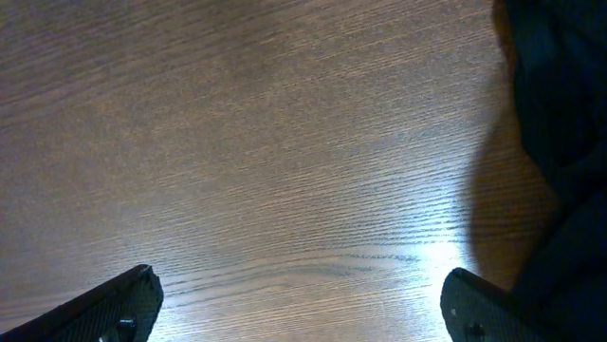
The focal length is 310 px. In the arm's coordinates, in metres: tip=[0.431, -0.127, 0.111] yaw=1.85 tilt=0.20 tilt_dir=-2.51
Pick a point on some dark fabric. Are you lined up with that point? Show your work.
Dark fabric: at (560, 27)
Going straight down, the gripper lands at: (314, 179)
Error right in the image ~ 0.125 m
Error up in the image ~ 0.091 m
Image right, in the arm's axes = (cos(yaw), sin(yaw)) = (cos(1.85), sin(1.85)) = (-0.276, 0.961)
Image up, in the arm's axes = (-sin(yaw), cos(yaw)) = (-0.961, -0.276)
Move = error right * image right + error up * image up = 0.125 * (-0.276, 0.961) + 0.091 * (-0.961, -0.276) = (-0.122, 0.095) m
Target = tip + move = (0.431, -0.127) + (-0.122, 0.095) = (0.309, -0.032) m
Distance to move = sqrt((-0.122)**2 + 0.095**2) = 0.155 m
Lined up (within 0.02 m)? 0.155 >= 0.02, so no
